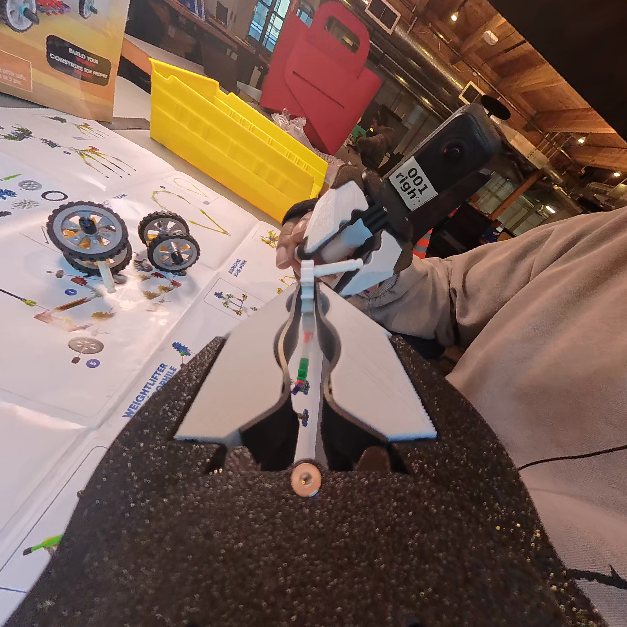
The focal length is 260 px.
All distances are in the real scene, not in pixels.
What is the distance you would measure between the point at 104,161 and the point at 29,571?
38.7 cm

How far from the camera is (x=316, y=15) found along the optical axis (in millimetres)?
755

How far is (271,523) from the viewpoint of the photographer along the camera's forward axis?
0.05 meters

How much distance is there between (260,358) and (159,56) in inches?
33.08

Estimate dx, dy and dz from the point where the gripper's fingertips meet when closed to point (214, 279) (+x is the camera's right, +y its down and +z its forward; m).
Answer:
(-0.109, -0.023, 0.135)

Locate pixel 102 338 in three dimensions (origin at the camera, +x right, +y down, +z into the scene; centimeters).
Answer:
(-14.9, 1.8, 18.5)

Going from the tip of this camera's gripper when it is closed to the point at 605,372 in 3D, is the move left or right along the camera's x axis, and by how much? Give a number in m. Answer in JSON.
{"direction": "right", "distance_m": 0.224}

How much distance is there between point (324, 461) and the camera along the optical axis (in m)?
0.21

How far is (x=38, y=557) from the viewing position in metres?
0.11

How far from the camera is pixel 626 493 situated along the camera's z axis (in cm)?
16.6

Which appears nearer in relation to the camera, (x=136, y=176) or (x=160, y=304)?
(x=160, y=304)

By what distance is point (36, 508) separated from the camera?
12.0 centimetres

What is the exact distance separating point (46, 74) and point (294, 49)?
75.0cm

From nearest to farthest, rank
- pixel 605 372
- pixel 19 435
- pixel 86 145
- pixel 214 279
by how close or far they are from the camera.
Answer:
pixel 19 435
pixel 605 372
pixel 214 279
pixel 86 145

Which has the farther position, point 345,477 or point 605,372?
point 605,372

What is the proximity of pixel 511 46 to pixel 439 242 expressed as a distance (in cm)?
382.1

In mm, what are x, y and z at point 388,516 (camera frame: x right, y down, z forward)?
(13, 36, 47)

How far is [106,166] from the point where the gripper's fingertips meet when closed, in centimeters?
34.1

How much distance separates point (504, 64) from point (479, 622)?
7371mm

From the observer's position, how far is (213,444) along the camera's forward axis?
0.06 metres

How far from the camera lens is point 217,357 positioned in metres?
0.09

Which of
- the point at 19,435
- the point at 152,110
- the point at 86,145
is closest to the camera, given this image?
the point at 19,435

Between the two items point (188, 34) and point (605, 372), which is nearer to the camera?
point (605, 372)

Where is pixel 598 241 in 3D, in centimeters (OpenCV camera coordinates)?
(29.4, -7.4, 27.1)

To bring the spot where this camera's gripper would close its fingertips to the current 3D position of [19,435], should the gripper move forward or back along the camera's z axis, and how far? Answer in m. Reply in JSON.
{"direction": "back", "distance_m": 0.021}

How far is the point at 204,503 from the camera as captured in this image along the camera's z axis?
49 mm

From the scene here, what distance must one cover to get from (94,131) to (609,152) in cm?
734.2
